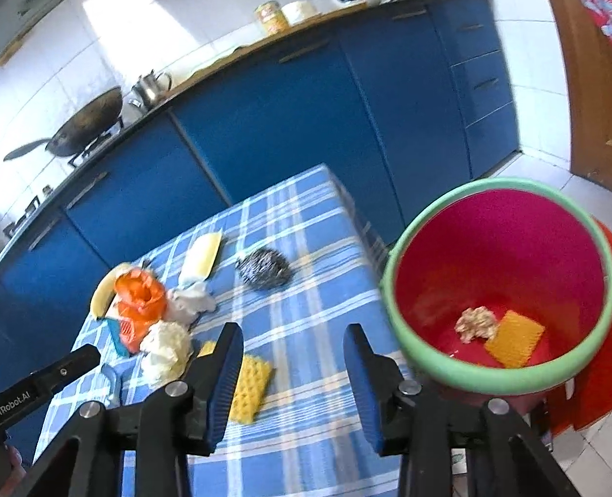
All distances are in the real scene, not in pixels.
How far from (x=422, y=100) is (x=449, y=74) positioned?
16.8 cm

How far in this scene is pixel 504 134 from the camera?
1031 millimetres

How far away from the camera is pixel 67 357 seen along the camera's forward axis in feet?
0.510

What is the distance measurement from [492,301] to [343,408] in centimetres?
35.1

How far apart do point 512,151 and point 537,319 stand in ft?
3.651

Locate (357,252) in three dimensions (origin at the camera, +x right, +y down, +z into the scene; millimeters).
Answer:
(53, 4, 306)

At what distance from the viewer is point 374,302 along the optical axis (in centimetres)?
24.8

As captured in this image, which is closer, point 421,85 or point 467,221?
point 467,221

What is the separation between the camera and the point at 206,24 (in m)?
0.898

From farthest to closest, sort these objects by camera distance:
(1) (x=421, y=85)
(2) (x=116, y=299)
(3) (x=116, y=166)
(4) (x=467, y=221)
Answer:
(1) (x=421, y=85)
(3) (x=116, y=166)
(4) (x=467, y=221)
(2) (x=116, y=299)

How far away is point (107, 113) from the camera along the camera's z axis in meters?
0.708

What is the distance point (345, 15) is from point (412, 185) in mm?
587

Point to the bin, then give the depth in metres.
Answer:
(501, 243), 0.338 metres

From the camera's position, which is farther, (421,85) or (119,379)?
(421,85)

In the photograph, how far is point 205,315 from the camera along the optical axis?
33.4 cm

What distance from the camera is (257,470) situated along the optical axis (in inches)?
6.76

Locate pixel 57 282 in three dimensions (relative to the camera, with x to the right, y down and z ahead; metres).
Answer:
(-0.722, 0.097, 0.657)

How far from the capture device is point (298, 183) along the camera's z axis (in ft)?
1.629
